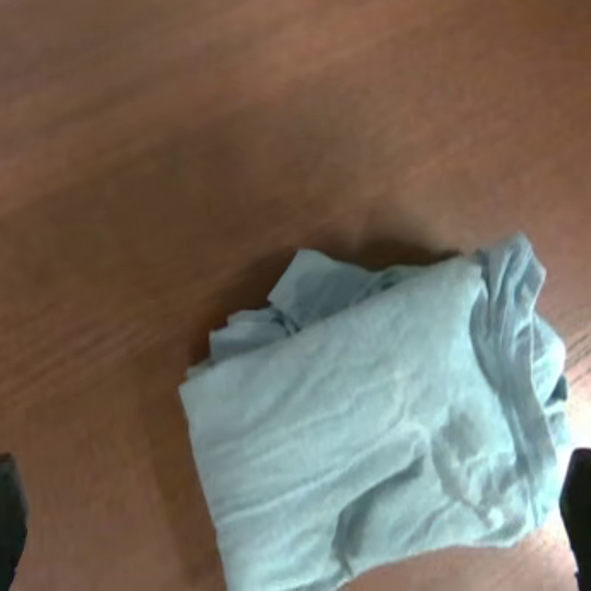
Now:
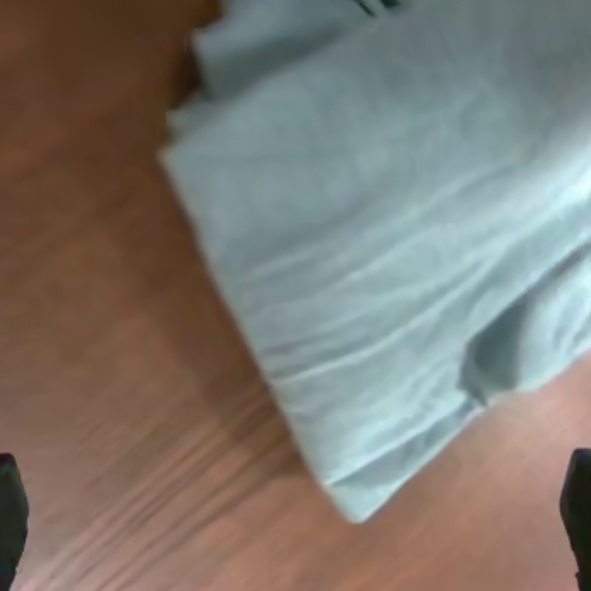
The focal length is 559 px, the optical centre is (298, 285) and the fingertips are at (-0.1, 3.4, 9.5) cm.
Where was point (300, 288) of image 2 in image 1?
[228, 465]
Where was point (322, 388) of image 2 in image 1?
[235, 530]
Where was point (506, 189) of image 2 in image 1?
[339, 427]
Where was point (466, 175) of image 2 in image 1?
[314, 416]
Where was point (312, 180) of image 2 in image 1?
[239, 409]
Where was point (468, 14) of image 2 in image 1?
[325, 343]
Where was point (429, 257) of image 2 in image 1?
[296, 459]
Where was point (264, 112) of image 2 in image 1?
[228, 375]
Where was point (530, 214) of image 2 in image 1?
[364, 444]
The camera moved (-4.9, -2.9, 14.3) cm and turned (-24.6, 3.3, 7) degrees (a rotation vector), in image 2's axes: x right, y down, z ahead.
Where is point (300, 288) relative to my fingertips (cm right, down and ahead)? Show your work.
In image 1: (228, 465)
Lens distortion: small
With the camera's turn undone = (228, 465) rotated by (24.6, -3.3, -7) degrees = (206, 229)
Parallax in x = 206 - 300 = -94 px
Pixels from centre = 206 - 298 = -92 px
Depth = (focal length · move right - pixels from centre · move ahead) / parallax = (559 · (-4.9) - (-92) · 14.3) / (-94) = (-2739.1 - (-1315.6)) / (-94) = -1423.5 / (-94) = 15.1 cm
Right of the camera = (x - centre x) · depth / focal length = (300 - 298) · 15.1 / 559 = 0.1 cm
Down from the camera = (y - centre y) · depth / focal length = (288 - 285) · 15.1 / 559 = 0.1 cm
From the fingertips = (right, down, depth) - fingertips = (0.1, 0.1, 15.1) - (-0.1, 3.4, 9.5) = (0.2, -3.3, 5.6) cm
Would the fingertips close on that exact spot? no
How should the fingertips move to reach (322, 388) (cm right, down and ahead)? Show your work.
In image 1: (235, 530)
Lens distortion: small
With the camera's turn undone = (235, 530) rotated by (24.6, -3.3, -7) degrees = (223, 284)
Parallax in y = 284 - 388 = -104 px
Pixels from centre = 284 - 285 = -1 px
Depth = (focal length · move down - pixels from centre · move ahead) / parallax = (559 · (-2.9) - (-1) · 14.3) / (-104) = (-1621.1 - (-14.3)) / (-104) = -1606.8 / (-104) = 15.4 cm
Right of the camera = (x - centre x) · depth / focal length = (322 - 298) · 15.4 / 559 = 0.7 cm
Down from the camera = (y - centre y) · depth / focal length = (388 - 285) · 15.4 / 559 = 2.8 cm
From the fingertips = (right, down, depth) - fingertips = (0.7, 2.8, 15.4) - (-0.1, 3.4, 9.5) = (0.8, -0.6, 5.9) cm
Would the fingertips close on that exact spot? no
